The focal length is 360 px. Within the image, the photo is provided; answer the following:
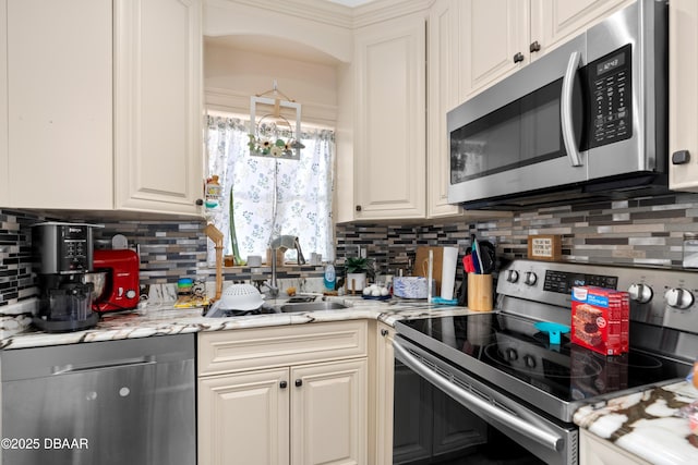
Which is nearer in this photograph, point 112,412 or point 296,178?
point 112,412

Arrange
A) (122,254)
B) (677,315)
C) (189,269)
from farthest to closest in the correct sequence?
1. (189,269)
2. (122,254)
3. (677,315)

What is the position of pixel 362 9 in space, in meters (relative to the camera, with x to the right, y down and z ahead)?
(0.08, -1.26, 2.04)

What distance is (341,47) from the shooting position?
2086mm

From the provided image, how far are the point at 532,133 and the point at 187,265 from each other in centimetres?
178

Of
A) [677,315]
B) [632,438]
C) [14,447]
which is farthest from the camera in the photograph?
[14,447]

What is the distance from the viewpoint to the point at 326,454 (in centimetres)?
162

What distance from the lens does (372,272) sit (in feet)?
7.52

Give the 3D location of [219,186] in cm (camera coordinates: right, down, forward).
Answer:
(-70, -25, 197)

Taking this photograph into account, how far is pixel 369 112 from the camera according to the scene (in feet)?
6.66

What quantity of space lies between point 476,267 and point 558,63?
2.90 feet

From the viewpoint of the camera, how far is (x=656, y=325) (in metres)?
1.07

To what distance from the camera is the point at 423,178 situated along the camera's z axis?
1.87 metres

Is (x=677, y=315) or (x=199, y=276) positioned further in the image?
(x=199, y=276)

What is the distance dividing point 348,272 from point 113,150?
1317 mm

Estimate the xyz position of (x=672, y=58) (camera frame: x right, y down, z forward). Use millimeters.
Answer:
(771, -416, 863)

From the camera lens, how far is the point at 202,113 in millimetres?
1771

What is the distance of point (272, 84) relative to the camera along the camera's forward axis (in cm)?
226

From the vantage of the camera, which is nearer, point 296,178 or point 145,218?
point 145,218

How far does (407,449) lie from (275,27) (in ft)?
6.90

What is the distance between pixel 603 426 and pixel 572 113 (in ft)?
2.60

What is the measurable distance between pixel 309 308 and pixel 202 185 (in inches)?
34.3

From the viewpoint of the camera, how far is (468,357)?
40.0 inches
